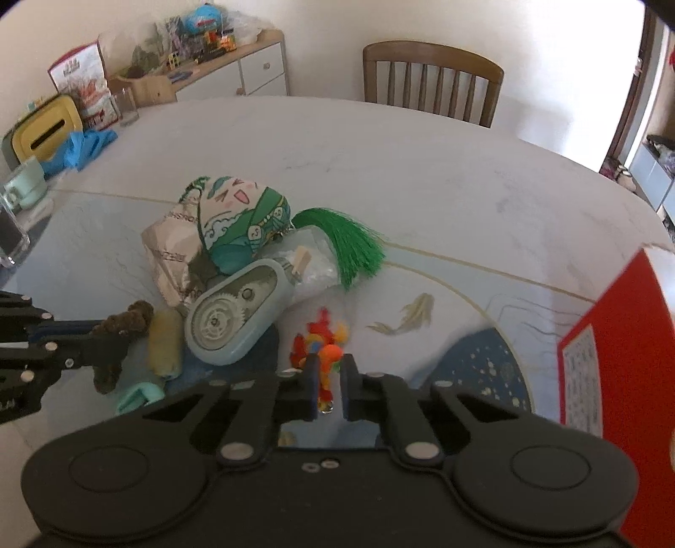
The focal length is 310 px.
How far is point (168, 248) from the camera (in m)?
0.214
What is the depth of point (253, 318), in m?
0.184
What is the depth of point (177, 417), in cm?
7.4
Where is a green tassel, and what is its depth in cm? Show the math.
Pixel: (357, 244)
Endpoints: (318, 207), (373, 275)
Apparent size = √((373 - 318)² + (275 - 207)²) = 87 px
Physical size ≈ 6.4 cm
Depth = focal length × physical size / apparent size = 310 × 6.4 / 87 = 22.8 cm
